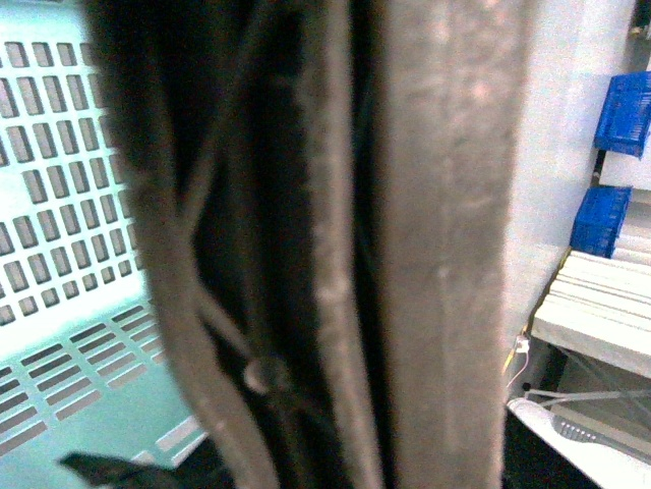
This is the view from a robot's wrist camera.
point [67, 256] distance to camera	284mm
Euclidean distance point [26, 124] to point [58, 176]	35mm
point [56, 180] depth	268mm
depth of point [83, 92]	267mm
